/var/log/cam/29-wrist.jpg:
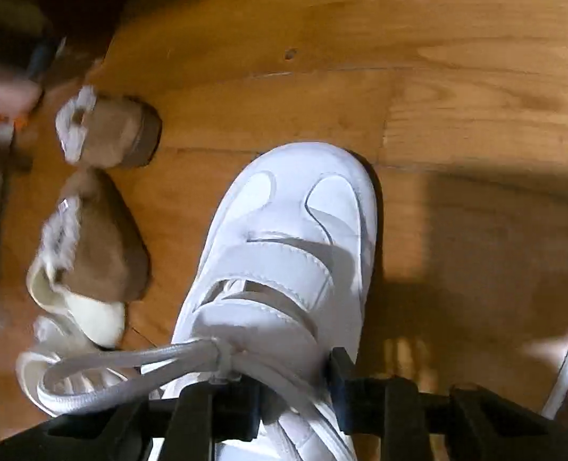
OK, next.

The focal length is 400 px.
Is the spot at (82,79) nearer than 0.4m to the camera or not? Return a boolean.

false

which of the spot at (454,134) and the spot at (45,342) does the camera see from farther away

the spot at (45,342)

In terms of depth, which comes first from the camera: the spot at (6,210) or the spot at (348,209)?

the spot at (348,209)

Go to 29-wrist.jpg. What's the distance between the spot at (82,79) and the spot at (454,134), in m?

0.71m

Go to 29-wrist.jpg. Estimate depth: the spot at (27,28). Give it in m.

0.64m

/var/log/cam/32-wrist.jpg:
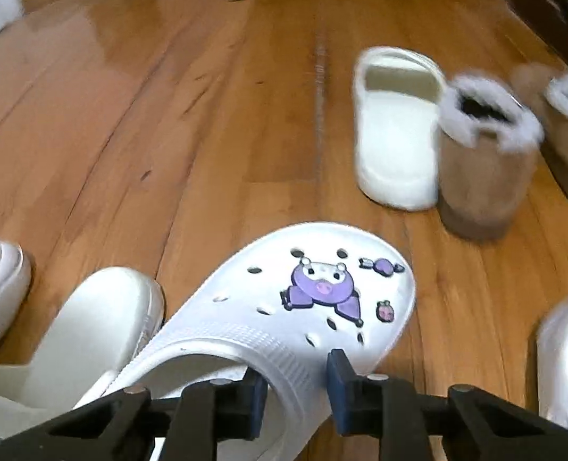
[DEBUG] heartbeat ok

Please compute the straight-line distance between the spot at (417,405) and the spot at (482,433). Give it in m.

0.02m

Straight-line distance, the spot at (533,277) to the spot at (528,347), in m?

0.06m

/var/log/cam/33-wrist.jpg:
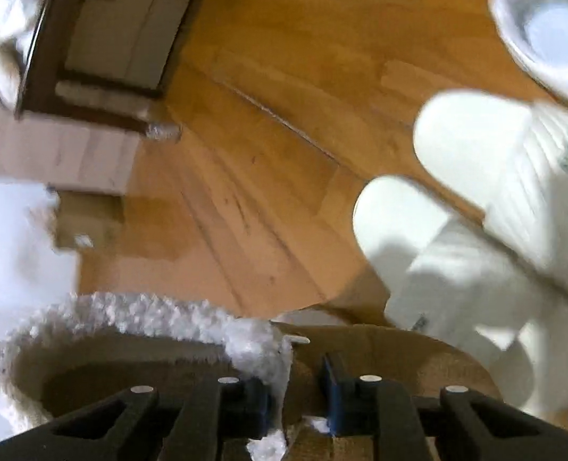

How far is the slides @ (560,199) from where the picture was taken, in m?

0.19m

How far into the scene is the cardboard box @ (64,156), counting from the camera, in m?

1.30m

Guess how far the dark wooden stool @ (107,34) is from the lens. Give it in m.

1.07m

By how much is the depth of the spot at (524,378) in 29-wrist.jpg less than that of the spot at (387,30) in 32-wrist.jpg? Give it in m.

0.44m

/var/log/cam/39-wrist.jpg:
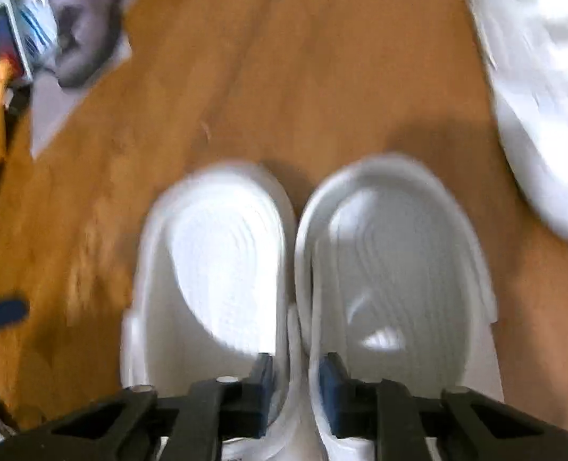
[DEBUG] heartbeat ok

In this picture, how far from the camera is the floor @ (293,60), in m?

0.34m

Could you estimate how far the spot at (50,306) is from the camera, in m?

0.41m

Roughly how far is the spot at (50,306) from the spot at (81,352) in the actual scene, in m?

0.08m

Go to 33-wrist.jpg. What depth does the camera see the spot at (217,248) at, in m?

0.72m

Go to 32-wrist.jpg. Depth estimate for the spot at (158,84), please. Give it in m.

0.56m

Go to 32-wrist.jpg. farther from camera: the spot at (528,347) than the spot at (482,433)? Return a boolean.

true

